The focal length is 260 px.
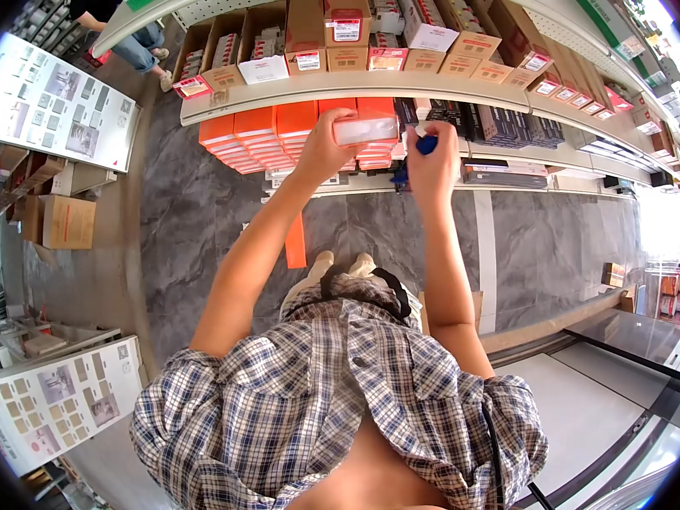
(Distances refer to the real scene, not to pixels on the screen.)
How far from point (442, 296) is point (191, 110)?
666mm

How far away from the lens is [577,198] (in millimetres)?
1461

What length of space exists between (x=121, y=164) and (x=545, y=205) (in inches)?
131.50

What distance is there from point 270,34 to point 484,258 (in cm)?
163.8

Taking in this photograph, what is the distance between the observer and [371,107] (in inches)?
25.15

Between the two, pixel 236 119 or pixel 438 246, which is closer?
pixel 438 246

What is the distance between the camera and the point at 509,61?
398 mm

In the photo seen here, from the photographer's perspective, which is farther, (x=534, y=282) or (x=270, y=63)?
(x=534, y=282)

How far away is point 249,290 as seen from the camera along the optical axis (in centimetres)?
36.0

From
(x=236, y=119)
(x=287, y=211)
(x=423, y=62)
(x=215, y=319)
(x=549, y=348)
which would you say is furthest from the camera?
(x=549, y=348)

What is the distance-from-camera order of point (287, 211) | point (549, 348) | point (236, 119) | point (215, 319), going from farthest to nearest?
point (549, 348)
point (236, 119)
point (287, 211)
point (215, 319)

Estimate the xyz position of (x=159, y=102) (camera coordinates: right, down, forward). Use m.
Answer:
(-1.583, -1.314, 1.570)

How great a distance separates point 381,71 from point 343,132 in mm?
265

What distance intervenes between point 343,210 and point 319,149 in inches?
43.36

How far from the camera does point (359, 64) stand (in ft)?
1.46

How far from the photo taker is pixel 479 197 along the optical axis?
1.47m

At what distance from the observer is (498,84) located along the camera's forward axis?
465 mm

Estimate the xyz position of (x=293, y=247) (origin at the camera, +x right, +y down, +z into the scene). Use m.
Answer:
(-0.252, -0.040, 1.396)

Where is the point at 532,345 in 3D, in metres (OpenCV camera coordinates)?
(1.379, 0.669, 1.410)

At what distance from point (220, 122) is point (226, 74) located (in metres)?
0.16

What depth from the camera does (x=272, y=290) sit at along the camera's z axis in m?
1.45

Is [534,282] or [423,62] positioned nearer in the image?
[423,62]

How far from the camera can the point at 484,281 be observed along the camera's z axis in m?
1.53
